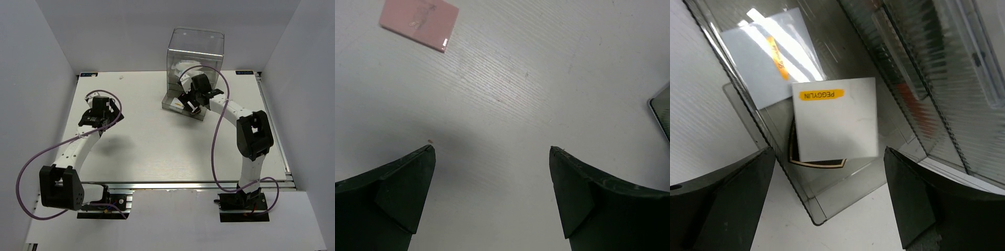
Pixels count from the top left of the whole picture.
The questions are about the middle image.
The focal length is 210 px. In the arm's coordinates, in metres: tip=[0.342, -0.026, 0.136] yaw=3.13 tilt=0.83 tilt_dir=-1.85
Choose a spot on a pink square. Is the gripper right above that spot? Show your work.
Pink square: at (419, 23)
Going straight down, the gripper lands at: (468, 131)
Offset right in the image ≈ -0.056 m
Offset up in the image ≈ 0.126 m
Image right, in the arm's axes = (cos(yaw), sin(yaw)) = (cos(3.13), sin(3.13)) = (-1.000, 0.012)
Image up, in the arm's axes = (-sin(yaw), cos(yaw)) = (-0.012, -1.000)
Move = offset right × image right + offset up × image up = -0.056 × (-1.000, 0.012) + 0.126 × (-0.012, -1.000) = (0.054, -0.127) m
Goal = tip + move = (0.342, -0.026) + (0.054, -0.127) = (0.396, -0.153) m
Distance to move = √(0.054² + (-0.127)²) = 0.138 m
Lined up (within 0.02 m)? 0.138 ≥ 0.02, so no
